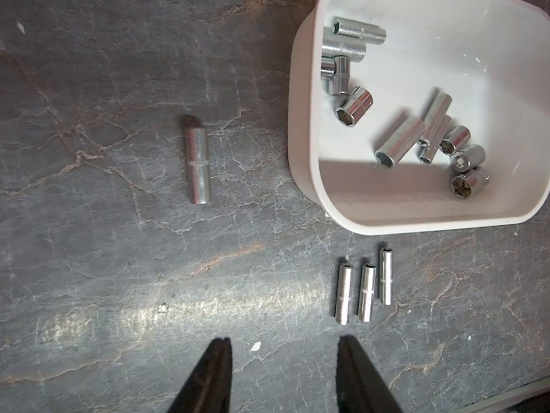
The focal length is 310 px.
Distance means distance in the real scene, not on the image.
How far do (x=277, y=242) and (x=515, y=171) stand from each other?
239 mm

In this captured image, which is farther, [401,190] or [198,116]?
[401,190]

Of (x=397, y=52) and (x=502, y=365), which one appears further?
(x=502, y=365)

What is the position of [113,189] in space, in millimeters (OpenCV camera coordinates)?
(-105, -11, 202)

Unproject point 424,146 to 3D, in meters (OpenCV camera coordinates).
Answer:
(0.140, -0.053, 0.281)

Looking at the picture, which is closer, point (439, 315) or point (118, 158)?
point (118, 158)

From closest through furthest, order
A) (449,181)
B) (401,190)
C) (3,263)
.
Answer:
(3,263) < (401,190) < (449,181)

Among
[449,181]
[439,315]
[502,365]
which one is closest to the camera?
[449,181]

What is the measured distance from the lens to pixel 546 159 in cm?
26.8

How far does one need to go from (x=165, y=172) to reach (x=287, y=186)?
0.091 meters

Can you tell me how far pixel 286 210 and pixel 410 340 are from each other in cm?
19.1

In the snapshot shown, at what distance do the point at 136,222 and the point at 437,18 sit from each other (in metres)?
0.273

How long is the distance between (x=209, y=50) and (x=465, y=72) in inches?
9.90

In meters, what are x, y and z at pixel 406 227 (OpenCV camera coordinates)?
(0.089, 0.012, 0.209)

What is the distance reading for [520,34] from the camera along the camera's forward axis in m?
0.249

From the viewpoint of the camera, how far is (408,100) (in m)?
0.272

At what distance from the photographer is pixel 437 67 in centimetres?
27.8

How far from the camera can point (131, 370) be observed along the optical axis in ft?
0.734

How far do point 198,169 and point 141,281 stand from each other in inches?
3.19

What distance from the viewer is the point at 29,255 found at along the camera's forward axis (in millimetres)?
192

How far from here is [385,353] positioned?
30.9 cm

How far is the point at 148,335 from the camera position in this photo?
0.224 metres

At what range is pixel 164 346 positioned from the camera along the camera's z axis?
230 mm
